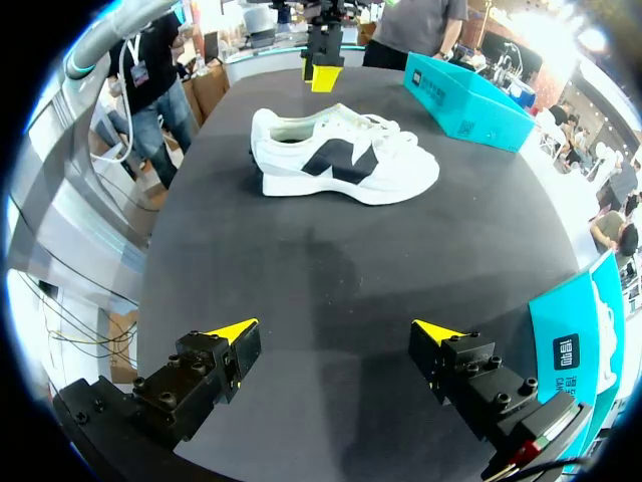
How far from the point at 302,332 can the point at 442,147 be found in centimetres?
46.0

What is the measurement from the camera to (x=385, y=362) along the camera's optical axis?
0.213 m

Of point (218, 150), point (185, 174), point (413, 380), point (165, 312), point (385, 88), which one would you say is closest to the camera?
point (413, 380)

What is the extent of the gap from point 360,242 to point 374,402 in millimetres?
204

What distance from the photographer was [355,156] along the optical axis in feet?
0.838

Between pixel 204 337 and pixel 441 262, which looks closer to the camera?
pixel 204 337

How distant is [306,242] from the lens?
0.918ft

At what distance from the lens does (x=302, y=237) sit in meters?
0.283

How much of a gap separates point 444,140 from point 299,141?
13.91 inches

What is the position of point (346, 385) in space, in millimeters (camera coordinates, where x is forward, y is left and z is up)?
(201, -13, -155)

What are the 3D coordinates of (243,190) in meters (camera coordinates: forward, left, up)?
(0.321, 0.154, 0.095)

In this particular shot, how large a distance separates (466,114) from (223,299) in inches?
23.42

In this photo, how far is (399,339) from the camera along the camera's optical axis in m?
0.225

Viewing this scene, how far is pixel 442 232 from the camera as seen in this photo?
0.292m

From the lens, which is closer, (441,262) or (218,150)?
(441,262)

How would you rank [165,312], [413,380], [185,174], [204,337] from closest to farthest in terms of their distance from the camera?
[204,337] < [413,380] < [165,312] < [185,174]

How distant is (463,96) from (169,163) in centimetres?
144.4

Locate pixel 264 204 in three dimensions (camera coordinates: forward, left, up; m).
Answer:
(0.308, 0.109, 0.066)

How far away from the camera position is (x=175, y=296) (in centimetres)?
23.6

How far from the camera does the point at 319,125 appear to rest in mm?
247

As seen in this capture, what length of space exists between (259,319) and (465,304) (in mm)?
271

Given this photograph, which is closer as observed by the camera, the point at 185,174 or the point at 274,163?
the point at 274,163

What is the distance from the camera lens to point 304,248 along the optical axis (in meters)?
0.276
